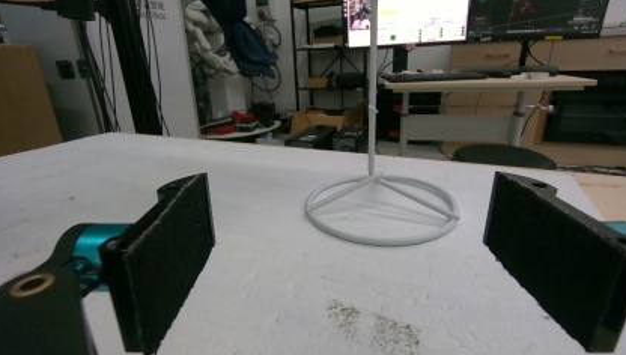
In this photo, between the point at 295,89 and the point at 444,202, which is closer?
the point at 444,202

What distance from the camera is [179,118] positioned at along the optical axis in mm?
2131

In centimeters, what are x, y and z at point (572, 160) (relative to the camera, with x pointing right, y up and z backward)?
(176.2, 11.7, -219.6)

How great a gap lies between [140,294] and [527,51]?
2.025m

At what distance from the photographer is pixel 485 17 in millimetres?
1576

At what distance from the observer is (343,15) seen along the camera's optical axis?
1653mm

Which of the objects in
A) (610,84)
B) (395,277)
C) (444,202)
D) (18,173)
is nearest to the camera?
(395,277)

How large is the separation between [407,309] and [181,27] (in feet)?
7.578

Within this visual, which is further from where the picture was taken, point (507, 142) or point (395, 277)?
point (507, 142)

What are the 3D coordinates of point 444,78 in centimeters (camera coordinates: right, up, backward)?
(57.2, 42.8, -141.3)

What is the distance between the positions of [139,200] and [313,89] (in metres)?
3.009

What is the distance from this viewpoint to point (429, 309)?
18.1 cm

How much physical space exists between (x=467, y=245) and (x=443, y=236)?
1.9cm

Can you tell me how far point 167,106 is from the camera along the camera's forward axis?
6.666 ft

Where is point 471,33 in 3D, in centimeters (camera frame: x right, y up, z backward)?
(79.5, 71.9, -162.3)

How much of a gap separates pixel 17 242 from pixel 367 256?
0.284 metres

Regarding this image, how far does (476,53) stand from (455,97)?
0.312 m

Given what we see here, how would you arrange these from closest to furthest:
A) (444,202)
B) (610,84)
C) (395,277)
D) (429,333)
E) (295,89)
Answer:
(429,333) → (395,277) → (444,202) → (610,84) → (295,89)

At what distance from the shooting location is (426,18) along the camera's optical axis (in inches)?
62.66

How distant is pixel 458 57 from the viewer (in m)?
2.272

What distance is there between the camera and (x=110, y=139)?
2.044ft

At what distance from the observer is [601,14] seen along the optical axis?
137.9 centimetres

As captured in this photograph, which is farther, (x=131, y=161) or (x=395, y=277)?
(x=131, y=161)
